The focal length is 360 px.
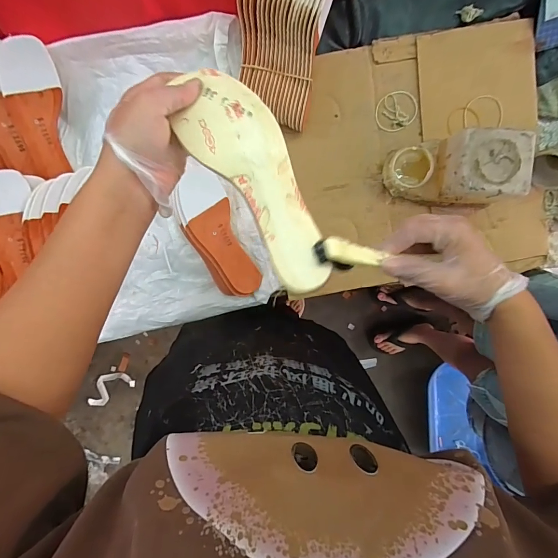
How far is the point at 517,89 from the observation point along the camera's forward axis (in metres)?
0.656

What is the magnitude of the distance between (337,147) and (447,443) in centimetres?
140.4

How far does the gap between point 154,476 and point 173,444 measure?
2.9cm

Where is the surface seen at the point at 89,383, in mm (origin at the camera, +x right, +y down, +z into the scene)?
(-745, 408, 1397)

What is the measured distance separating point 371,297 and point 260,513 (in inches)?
51.90

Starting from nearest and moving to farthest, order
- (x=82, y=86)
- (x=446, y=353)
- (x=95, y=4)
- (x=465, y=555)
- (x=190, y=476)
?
(x=465, y=555), (x=190, y=476), (x=95, y=4), (x=82, y=86), (x=446, y=353)

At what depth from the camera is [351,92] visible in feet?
2.111

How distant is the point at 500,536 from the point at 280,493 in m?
0.120

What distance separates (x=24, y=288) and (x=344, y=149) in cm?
55.3

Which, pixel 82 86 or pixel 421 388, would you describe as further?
pixel 421 388

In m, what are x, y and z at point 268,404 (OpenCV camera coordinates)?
(-0.010, 0.124, 0.353)

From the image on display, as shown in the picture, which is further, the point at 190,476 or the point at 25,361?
the point at 25,361

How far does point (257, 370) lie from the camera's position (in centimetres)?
41.2

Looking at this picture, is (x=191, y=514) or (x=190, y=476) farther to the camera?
(x=190, y=476)

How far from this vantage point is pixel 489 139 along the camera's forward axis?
0.556 metres

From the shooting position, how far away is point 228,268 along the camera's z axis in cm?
64.8

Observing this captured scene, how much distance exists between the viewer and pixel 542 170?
67.2 centimetres

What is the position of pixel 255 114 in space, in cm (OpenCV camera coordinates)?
(-2.1, -14.7, 31.8)

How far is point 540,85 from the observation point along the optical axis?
66.9 cm

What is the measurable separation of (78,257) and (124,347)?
125.6cm

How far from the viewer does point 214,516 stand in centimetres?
18.7

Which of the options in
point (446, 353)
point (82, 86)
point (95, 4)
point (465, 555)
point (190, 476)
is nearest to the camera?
point (465, 555)

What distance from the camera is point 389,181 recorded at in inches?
25.54
